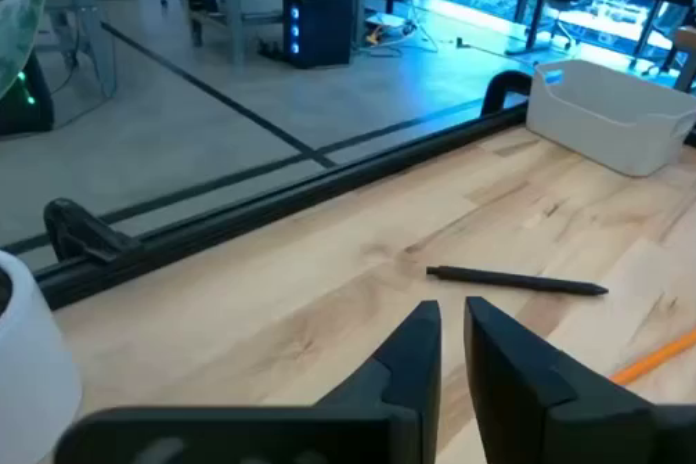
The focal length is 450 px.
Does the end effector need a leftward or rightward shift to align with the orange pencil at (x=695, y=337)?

Right

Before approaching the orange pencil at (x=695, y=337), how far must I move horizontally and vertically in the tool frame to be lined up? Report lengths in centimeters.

20.0cm to the right, 12.4cm down

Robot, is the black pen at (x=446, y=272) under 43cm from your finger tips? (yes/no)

Yes

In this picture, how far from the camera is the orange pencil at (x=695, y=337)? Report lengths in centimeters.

32.7cm

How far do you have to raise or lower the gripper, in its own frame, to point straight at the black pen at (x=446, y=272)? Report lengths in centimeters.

8.7cm down

